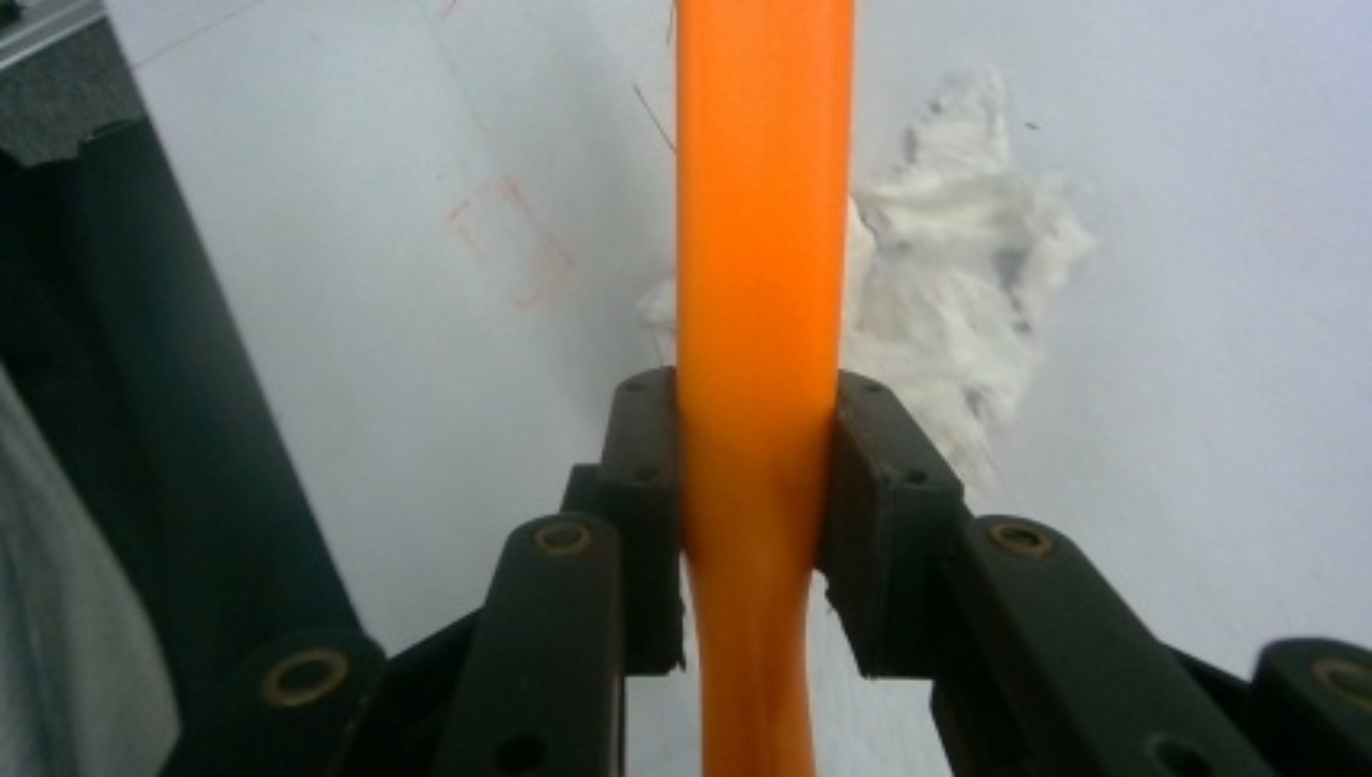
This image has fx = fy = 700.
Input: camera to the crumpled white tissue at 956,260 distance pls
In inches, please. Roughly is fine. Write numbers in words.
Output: Nine inches.
